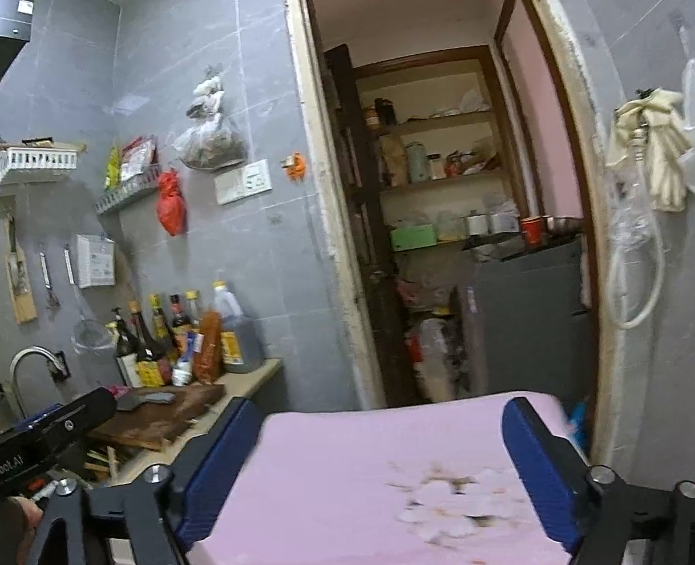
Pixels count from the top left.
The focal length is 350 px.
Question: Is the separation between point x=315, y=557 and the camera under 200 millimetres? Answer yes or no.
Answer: No

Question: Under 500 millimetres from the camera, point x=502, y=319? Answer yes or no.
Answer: No

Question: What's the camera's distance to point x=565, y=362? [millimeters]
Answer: 1132

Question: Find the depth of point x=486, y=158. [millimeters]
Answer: 1940

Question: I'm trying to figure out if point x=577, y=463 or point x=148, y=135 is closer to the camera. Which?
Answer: point x=577, y=463

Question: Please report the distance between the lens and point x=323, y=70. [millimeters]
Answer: 901

